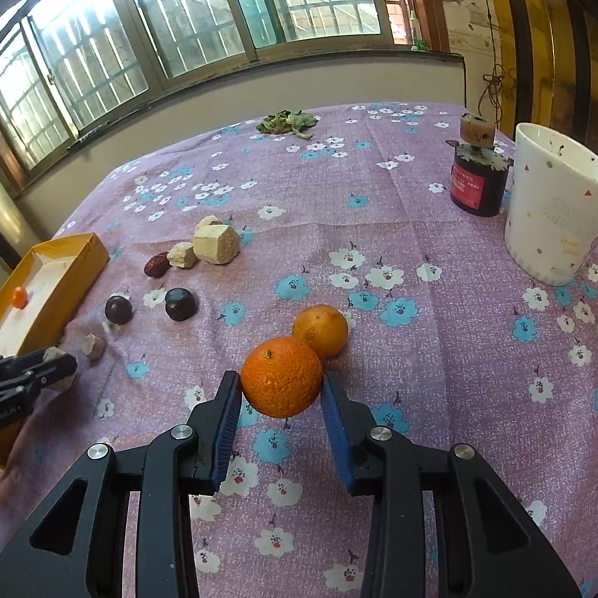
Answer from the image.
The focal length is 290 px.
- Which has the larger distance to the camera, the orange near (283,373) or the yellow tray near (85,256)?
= yellow tray
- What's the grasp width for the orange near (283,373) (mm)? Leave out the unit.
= 34
